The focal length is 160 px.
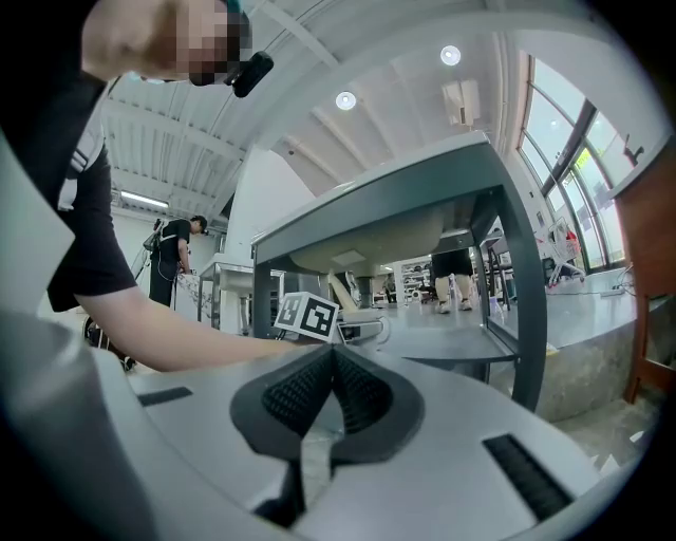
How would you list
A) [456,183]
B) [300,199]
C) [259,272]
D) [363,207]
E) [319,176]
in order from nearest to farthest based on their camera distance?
[456,183]
[363,207]
[259,272]
[300,199]
[319,176]

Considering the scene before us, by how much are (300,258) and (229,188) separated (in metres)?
3.265

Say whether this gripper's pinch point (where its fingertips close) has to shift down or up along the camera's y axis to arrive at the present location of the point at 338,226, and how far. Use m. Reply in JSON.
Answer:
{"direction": "up", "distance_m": 0.134}

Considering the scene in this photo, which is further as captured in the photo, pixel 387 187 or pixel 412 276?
pixel 412 276

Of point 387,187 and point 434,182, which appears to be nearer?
point 434,182

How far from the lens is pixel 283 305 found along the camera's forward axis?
27.7 cm

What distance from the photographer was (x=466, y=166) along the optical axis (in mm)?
170

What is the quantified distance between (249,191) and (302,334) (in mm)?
2010

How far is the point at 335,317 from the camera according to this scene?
0.265m

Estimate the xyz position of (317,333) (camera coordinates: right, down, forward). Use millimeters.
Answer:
(-30, 103, 238)

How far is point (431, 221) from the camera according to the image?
11.58 inches

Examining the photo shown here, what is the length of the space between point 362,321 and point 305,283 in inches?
52.95

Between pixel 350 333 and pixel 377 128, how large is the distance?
23.160 ft

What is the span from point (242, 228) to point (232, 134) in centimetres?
170.7

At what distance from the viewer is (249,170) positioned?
1681mm

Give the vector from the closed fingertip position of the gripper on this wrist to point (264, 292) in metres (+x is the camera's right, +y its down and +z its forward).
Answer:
(-0.246, 0.033, 0.423)

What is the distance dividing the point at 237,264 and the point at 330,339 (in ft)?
2.481

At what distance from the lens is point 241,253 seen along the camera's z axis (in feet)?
4.928

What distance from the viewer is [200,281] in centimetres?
112.1

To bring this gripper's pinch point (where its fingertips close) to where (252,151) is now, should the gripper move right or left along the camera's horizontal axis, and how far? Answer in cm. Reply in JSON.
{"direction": "left", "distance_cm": 112.5}

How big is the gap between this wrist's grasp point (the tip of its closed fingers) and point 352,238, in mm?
272

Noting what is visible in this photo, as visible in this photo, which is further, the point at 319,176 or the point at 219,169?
the point at 319,176

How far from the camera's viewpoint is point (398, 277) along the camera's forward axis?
243.31 inches

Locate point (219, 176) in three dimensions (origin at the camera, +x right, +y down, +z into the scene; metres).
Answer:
(-2.375, -1.840, 2.535)

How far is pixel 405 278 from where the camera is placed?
6.306 m

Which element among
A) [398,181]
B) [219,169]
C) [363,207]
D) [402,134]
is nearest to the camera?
[398,181]

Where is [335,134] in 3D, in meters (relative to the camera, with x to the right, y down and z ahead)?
(-0.047, -5.188, 5.150)
